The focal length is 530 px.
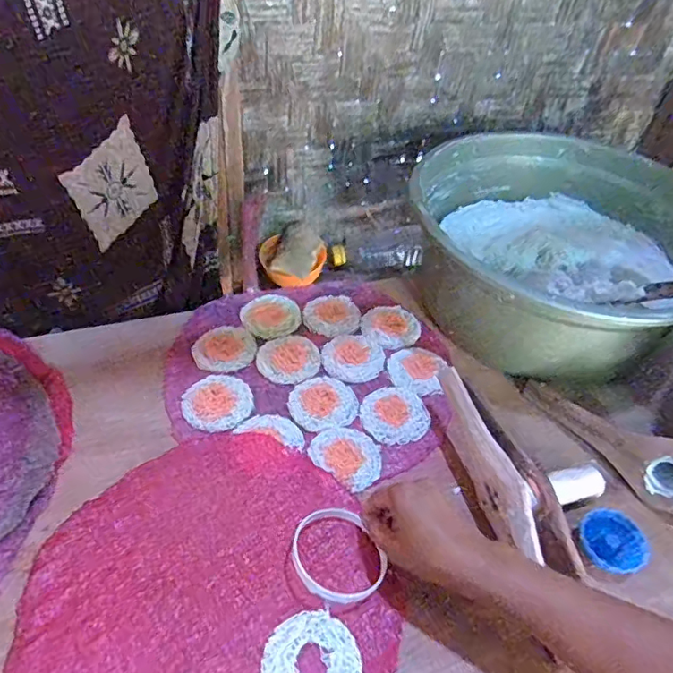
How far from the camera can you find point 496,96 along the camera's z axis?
2.897 ft

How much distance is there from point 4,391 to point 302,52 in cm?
58.0

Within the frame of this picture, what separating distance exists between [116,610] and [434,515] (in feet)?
0.945

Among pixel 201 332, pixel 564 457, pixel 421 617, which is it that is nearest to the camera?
pixel 421 617

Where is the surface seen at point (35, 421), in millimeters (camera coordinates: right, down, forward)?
(-334, 94, 591)

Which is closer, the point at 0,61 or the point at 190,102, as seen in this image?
the point at 0,61

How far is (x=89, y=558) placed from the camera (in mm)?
493

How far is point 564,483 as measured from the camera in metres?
0.593

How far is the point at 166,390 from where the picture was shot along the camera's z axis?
0.646 m

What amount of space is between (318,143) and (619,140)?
584 mm

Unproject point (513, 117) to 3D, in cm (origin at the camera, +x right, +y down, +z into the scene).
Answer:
(30.6, -37.9, 92.4)

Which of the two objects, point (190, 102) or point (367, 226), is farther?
point (367, 226)

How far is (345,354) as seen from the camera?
0.693 meters

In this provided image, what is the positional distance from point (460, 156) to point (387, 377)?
37.4cm

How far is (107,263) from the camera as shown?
0.700 metres

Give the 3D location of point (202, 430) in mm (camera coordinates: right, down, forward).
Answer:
(-152, 106, 605)

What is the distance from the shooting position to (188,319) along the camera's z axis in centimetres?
73.5

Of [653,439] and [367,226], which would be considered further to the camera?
[367,226]

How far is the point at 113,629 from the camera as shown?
0.453m

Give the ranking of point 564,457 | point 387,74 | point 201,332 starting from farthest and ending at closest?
point 387,74 > point 201,332 > point 564,457

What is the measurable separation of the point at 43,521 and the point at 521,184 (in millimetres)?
806

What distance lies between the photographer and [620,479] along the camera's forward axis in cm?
59.9

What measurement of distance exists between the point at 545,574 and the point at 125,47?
0.624m
